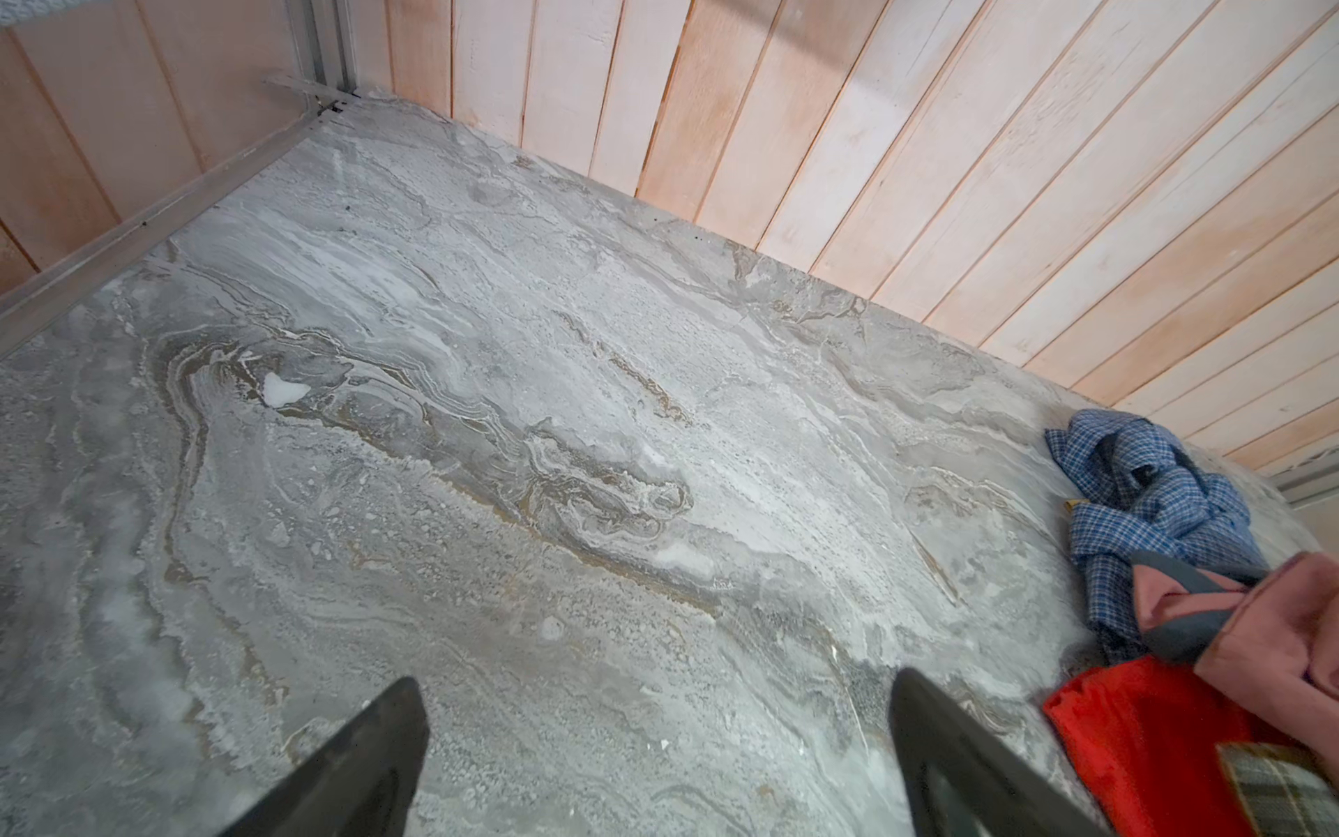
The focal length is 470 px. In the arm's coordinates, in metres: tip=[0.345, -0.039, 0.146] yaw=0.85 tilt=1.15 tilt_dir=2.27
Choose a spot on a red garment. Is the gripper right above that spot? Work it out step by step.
Red garment: pixel (1141, 719)
Where the gripper would land: (552, 763)
Gap right in the picture ≈ 0.344 m
Gap up in the picture ≈ 0.024 m
Picture right, in the arm's axes = (cos(yaw), sin(yaw)) = (cos(0.85), sin(0.85)) = (0.660, 0.751)
Picture up, in the arm's axes = (-sin(yaw), cos(yaw)) = (-0.751, 0.660)
Move = gap right × picture right + gap up × picture up = 0.344 × (0.660, 0.751) + 0.024 × (-0.751, 0.660) = (0.209, 0.274) m
Target = tip + move = (0.345, -0.039) + (0.209, 0.274) = (0.554, 0.235) m
Distance to move = √(0.209² + 0.274²) = 0.345 m
Lined up (within 0.02 m)? 0.345 ≥ 0.02, so no
